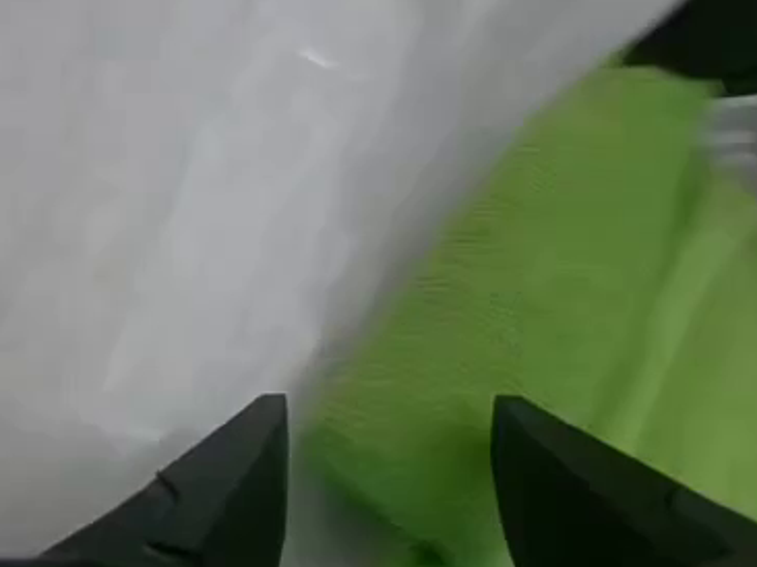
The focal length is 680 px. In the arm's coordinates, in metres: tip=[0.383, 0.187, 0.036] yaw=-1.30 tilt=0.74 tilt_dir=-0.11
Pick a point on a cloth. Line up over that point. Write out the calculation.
Cloth: pixel (617, 299)
Spot straight below the gripper: (363, 425)
Gap right in the picture ~ 0.064 m
Gap up in the picture ~ 0.031 m
Picture right, in the arm's axes = (cos(yaw), sin(yaw)) = (cos(-1.30), sin(-1.30)) = (0.267, -0.964)
Picture up, in the arm's axes = (-sin(yaw), cos(yaw)) = (0.964, 0.267)
Move = gap right * picture right + gap up * picture up = 0.064 * (0.267, -0.964) + 0.031 * (0.964, 0.267) = (0.047, -0.053) m
New position = tip + move = (0.383, 0.187) + (0.047, -0.053) = (0.430, 0.134) m
Distance to move = sqrt(0.047**2 + (-0.053)**2) = 0.071 m
Lined up before moving (within 0.02 m)? 0.071 >= 0.02, so no
